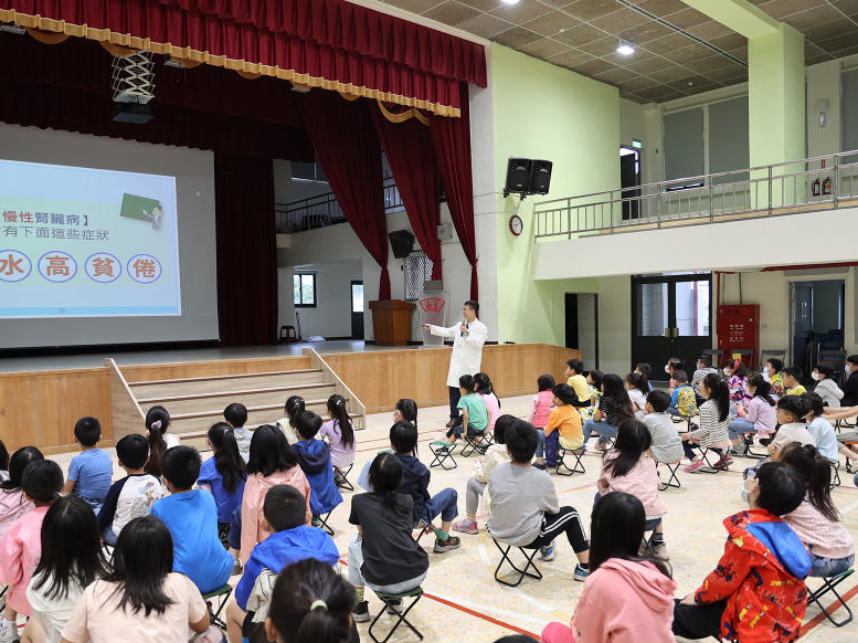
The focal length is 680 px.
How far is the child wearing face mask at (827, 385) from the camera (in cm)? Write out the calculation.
Endpoints: (818, 363), (839, 407)
True size ~ 43.7 cm
Apparent size = sqrt((839 - 818)**2 + (407 - 363)**2) = 49 px
Depth = focal length * true size / apparent size = 680 * 43.7 / 49 = 606.4 cm
